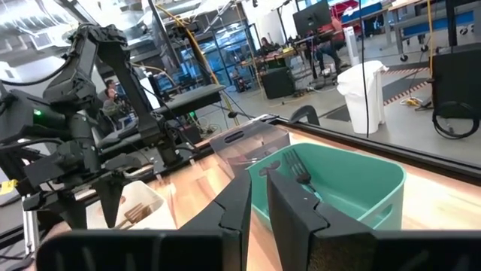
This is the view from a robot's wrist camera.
- the fork at pixel column 299, row 172 distance (gripper tips) (inches): 12.8
